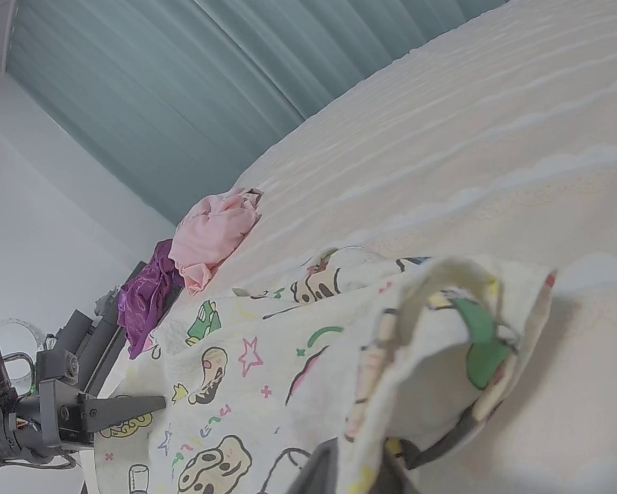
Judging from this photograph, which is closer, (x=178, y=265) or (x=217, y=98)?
(x=178, y=265)

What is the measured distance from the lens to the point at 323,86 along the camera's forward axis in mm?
1380

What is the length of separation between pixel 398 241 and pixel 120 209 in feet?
8.784

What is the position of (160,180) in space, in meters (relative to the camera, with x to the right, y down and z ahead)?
(-1.195, -0.561, 2.155)

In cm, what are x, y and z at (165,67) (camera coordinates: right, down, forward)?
(-87.3, -110.2, 149.7)

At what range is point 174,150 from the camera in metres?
1.920

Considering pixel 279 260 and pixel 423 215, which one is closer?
pixel 423 215

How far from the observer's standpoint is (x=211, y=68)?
1.452 m

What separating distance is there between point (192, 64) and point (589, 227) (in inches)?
74.99

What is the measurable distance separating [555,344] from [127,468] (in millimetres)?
279

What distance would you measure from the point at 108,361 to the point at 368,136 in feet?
7.349

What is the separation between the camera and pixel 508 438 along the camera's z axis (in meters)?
0.063

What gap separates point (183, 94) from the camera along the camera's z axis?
160.4 cm

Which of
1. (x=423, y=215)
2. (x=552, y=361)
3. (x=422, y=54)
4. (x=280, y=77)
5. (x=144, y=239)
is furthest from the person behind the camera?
(x=144, y=239)

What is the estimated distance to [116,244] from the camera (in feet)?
7.115

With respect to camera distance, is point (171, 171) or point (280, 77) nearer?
point (280, 77)

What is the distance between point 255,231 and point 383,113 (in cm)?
28.9

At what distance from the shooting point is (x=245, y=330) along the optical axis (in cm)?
15.8

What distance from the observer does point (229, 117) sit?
164.9 cm

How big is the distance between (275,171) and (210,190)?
4.942ft

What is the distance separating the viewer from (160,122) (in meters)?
1.784

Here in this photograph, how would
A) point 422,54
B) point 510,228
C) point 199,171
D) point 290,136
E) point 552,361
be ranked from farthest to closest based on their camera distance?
point 199,171 → point 290,136 → point 422,54 → point 510,228 → point 552,361

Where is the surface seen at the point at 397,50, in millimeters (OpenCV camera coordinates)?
(384, -934, 1151)
